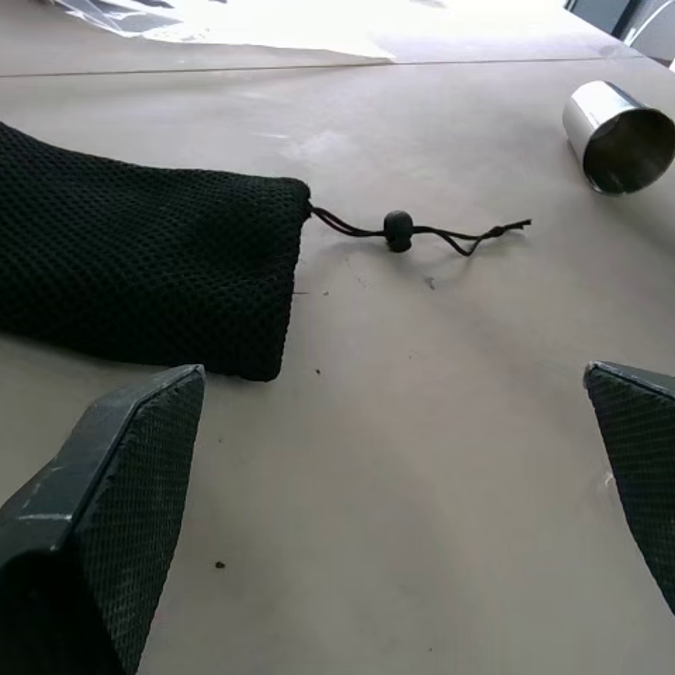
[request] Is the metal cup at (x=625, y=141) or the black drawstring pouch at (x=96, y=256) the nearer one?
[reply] black drawstring pouch
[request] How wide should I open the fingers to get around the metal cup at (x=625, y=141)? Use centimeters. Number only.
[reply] 7.6
